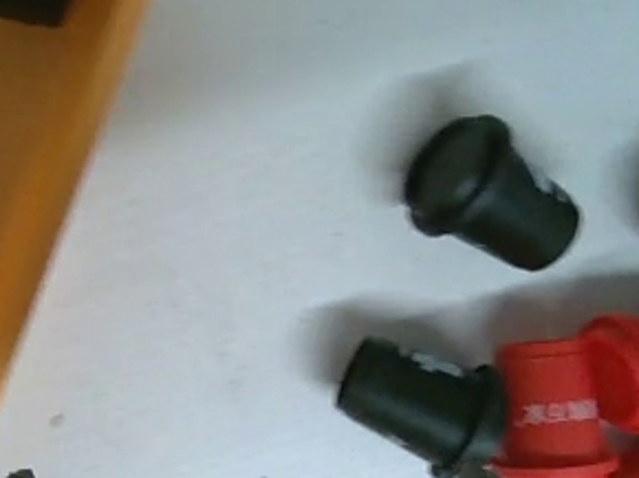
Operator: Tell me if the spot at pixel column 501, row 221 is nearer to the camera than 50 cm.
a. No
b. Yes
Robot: b. Yes
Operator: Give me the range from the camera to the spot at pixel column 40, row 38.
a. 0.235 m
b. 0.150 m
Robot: a. 0.235 m
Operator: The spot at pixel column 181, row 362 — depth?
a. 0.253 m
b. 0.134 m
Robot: a. 0.253 m
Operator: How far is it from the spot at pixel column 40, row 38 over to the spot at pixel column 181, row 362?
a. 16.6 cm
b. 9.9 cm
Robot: b. 9.9 cm
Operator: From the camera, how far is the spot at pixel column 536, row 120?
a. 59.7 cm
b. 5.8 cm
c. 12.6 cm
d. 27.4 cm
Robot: d. 27.4 cm
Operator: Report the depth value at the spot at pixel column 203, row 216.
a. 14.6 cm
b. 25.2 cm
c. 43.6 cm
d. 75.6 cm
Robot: b. 25.2 cm
